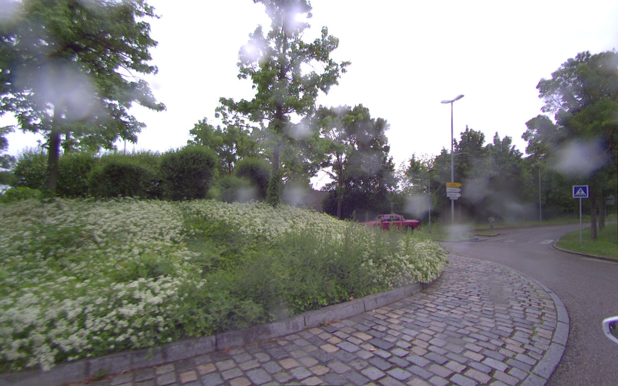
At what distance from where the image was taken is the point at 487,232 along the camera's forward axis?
25870 millimetres

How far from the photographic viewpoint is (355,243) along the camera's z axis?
5243 mm

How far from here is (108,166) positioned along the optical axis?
8078mm

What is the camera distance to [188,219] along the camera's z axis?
6.71 metres

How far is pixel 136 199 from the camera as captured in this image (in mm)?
7670

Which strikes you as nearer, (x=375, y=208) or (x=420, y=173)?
(x=375, y=208)

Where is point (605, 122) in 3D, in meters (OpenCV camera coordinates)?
(13.15, -3.13, 14.18)

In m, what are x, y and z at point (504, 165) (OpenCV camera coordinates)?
(23.61, -3.47, 38.74)

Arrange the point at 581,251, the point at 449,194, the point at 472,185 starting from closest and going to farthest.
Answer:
the point at 581,251 → the point at 449,194 → the point at 472,185

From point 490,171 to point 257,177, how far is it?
32878 mm

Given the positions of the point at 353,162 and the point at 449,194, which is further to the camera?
the point at 353,162

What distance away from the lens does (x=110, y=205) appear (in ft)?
20.8

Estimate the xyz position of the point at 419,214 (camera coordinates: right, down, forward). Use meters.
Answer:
(15.28, 2.58, 44.91)

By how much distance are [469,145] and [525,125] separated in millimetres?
17679

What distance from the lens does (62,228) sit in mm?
4188

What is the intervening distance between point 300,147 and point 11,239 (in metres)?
7.62

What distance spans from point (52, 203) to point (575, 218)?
58022 mm

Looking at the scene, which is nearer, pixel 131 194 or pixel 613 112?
pixel 131 194

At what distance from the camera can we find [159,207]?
656cm

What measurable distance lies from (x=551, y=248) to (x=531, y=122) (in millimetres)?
8577

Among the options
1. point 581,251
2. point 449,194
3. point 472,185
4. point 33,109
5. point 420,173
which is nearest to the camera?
point 33,109

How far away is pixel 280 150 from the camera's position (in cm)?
1109

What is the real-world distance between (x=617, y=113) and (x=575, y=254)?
21.9 feet
